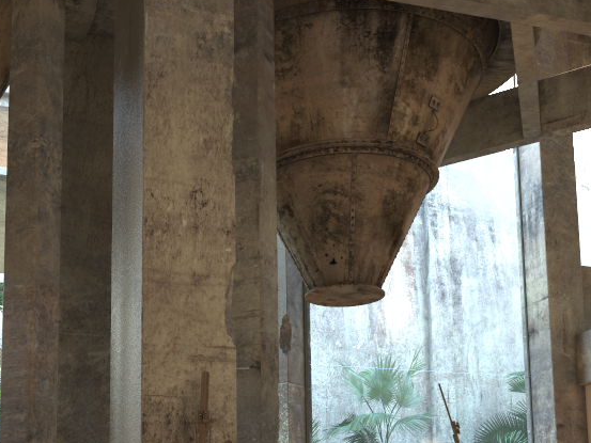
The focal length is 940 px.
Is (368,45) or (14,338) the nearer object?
(14,338)

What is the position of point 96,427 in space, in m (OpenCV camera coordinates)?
(-1.98, 2.03, 9.13)

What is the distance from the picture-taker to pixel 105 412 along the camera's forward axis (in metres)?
9.18

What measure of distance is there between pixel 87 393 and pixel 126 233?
3151 millimetres

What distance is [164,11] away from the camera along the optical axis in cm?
664

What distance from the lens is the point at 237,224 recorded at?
8.07 m

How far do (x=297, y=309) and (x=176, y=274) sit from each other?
654 cm

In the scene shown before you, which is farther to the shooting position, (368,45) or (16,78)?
(368,45)

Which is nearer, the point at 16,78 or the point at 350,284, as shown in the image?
the point at 16,78

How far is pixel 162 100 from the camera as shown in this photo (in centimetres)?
641

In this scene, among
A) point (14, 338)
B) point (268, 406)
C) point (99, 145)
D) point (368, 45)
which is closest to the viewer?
point (14, 338)

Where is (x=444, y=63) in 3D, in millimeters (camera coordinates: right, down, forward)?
(1403, -1465, 9713)

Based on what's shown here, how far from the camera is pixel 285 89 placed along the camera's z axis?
31.2 ft

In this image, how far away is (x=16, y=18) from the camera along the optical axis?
798 cm

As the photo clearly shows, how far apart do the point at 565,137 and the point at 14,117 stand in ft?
29.9

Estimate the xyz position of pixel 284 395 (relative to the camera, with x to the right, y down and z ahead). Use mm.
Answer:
(-119, 2195, 11892)

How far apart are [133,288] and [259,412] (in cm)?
183

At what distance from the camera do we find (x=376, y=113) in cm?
943

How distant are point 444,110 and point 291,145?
1567 millimetres

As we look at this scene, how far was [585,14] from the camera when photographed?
9218 millimetres

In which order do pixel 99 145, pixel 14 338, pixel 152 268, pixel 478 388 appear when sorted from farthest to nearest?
pixel 478 388, pixel 99 145, pixel 14 338, pixel 152 268

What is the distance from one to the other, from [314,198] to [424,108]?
135 centimetres

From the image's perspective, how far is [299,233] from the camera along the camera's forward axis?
382 inches
